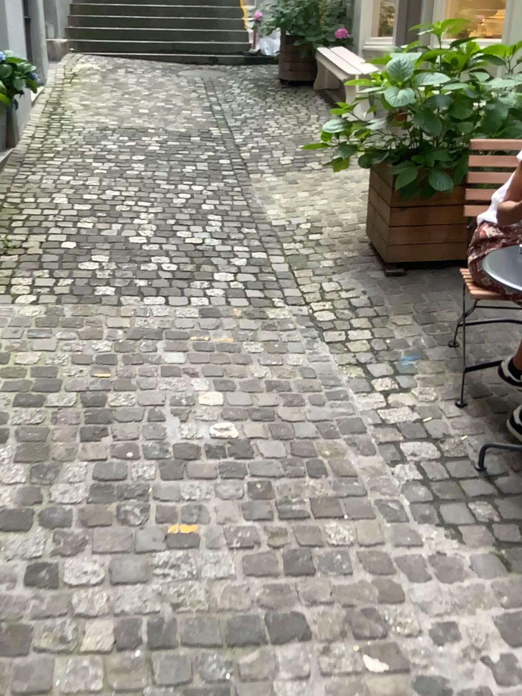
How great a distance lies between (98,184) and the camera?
4933 millimetres

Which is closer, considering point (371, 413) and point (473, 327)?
point (371, 413)

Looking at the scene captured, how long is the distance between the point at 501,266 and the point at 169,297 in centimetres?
183

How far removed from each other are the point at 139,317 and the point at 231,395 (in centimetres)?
77

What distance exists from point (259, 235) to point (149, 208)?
2.60 ft

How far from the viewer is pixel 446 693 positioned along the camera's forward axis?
1.66 metres

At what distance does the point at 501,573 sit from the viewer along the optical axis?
1992 mm

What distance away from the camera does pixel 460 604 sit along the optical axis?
189 centimetres

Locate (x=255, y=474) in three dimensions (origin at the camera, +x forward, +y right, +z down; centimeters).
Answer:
(229, -2, 40)

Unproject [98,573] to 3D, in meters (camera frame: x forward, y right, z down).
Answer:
(1.86, -0.42, 0.59)

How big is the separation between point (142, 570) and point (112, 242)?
2506 millimetres

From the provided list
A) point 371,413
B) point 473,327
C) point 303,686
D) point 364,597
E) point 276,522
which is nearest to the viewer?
point 303,686

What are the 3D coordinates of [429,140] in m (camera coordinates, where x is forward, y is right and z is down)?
(3.35, 0.77, -0.95)

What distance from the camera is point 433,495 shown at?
2.28m

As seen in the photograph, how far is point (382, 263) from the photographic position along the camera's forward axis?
3752 millimetres

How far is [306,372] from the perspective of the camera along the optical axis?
9.51ft

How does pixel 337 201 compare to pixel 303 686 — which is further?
pixel 337 201

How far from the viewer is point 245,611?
1808 millimetres

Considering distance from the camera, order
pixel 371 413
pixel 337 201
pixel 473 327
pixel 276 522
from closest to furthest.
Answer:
pixel 276 522 → pixel 371 413 → pixel 473 327 → pixel 337 201

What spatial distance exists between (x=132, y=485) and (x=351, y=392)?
97 centimetres

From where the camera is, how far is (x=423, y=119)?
129 inches

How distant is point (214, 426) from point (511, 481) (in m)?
0.99

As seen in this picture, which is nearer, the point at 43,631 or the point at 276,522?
the point at 43,631
